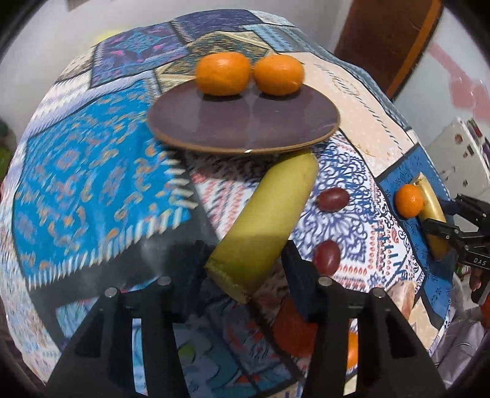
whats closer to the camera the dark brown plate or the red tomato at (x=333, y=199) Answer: The red tomato
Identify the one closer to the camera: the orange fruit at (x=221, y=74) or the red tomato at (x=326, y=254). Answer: The red tomato
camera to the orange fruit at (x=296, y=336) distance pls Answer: 7.8 cm
